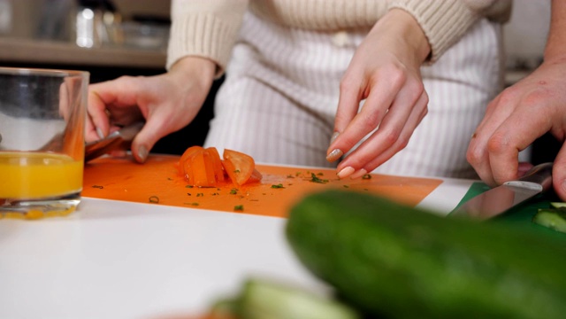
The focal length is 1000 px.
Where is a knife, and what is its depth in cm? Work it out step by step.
Location: (507, 194)
Edges: (449, 215), (551, 174)
Span in pixels = √((551 − 449)² + (215 − 174)²) = 110 px
Real span ≈ 10.1 cm
Depth = focal length × real span ÷ span in pixels = 1000 × 10.1 ÷ 110 = 91.8 cm
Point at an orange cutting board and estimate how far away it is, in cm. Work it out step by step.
Location: (228, 195)
Edges: (85, 182), (432, 190)
Span in pixels = √((432 − 85)² + (190 − 182)²) = 347 px
Real span ≈ 36.0 cm
Depth = focal length × real span ÷ span in pixels = 1000 × 36.0 ÷ 347 = 103.7 cm
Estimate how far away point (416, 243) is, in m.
0.56
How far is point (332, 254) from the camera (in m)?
0.58
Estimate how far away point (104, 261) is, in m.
0.75
